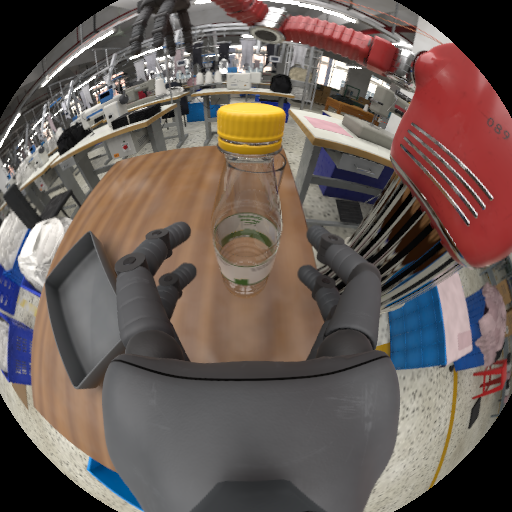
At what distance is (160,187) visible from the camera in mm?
304

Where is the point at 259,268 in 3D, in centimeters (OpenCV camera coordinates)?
(0.3, 1.0, 13.6)

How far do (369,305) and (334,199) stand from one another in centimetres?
168.8

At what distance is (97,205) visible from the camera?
0.911 feet

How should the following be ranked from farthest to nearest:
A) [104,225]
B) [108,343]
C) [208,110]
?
[208,110] → [104,225] → [108,343]

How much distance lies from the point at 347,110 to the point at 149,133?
9.859 feet

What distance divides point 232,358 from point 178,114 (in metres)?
2.636

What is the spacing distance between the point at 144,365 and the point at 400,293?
442 millimetres

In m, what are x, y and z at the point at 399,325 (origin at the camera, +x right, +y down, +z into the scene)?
(0.915, 0.443, 0.791)

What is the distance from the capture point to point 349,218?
119.8 cm

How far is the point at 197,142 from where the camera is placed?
6.582 ft

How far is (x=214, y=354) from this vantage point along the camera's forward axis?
0.546 feet

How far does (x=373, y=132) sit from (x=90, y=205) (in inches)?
44.29

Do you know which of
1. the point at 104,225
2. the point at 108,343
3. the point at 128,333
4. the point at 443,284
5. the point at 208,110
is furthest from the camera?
the point at 208,110

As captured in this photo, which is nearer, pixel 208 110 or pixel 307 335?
pixel 307 335

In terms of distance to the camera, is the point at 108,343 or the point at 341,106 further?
the point at 341,106

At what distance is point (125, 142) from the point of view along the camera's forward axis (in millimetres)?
750

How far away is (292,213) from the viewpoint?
0.281 meters

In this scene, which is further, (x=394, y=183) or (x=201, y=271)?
(x=394, y=183)

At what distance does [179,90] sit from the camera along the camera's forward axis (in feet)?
4.273

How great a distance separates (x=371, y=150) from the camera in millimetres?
543

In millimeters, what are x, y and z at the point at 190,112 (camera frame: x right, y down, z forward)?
(-1276, -2796, 2439)

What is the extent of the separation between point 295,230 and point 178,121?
249.4 cm
